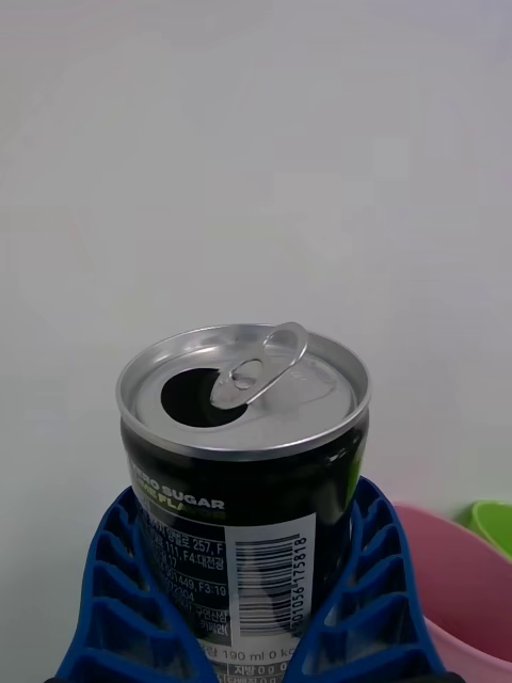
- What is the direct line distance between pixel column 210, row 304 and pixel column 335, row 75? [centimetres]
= 15.9
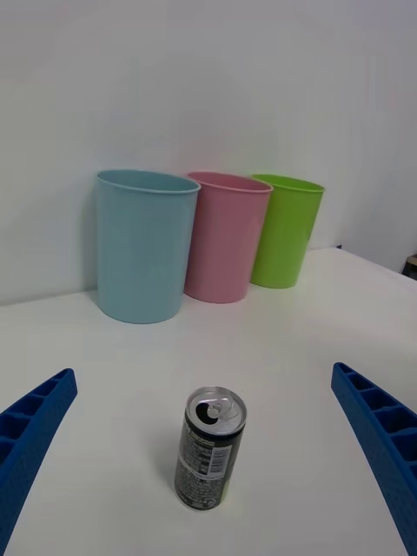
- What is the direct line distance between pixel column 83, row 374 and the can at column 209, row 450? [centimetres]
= 24.1
